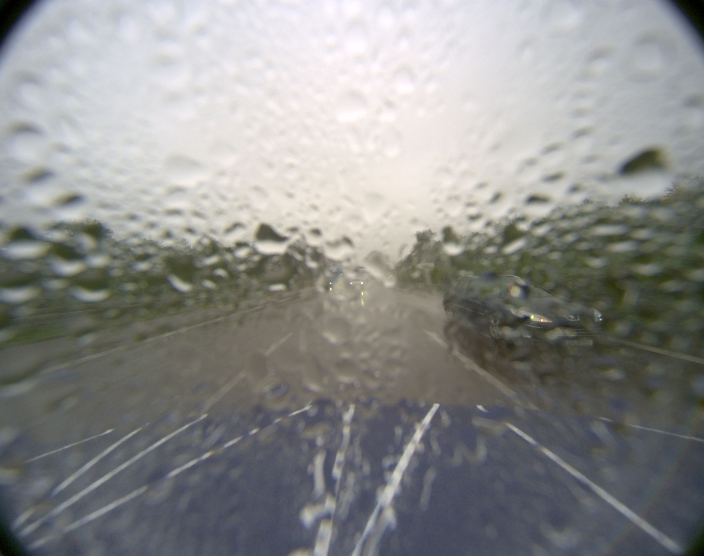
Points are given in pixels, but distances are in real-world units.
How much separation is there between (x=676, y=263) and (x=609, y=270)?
153 cm

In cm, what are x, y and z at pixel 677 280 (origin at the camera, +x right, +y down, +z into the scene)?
(712, -1, 543)

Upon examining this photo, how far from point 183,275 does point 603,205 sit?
48999 mm

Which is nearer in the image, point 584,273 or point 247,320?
point 584,273

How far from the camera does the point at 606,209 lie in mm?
33343

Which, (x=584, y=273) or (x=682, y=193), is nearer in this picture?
(x=584, y=273)

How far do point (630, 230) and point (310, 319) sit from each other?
1441 inches

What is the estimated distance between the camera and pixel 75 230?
78469mm

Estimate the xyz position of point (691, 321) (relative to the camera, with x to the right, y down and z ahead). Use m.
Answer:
(6.37, 0.76, 4.66)

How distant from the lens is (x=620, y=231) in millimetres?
27292

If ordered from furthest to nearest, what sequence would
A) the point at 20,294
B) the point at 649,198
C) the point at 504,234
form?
the point at 20,294 → the point at 504,234 → the point at 649,198

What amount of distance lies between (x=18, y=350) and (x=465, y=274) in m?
18.7

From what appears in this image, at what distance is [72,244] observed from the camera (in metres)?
79.6

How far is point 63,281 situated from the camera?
39244 mm

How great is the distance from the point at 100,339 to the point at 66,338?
1086mm

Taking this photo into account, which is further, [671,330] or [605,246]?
[605,246]

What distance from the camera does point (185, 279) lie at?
19.6 meters

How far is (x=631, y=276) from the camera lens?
664 cm

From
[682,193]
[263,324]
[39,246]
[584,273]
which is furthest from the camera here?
[39,246]

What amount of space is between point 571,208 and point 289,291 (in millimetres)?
43501

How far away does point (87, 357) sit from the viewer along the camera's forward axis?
19.1ft

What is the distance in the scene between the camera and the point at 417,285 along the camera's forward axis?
86.4ft

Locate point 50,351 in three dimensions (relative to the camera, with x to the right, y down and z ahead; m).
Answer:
(-7.99, 1.87, 6.52)
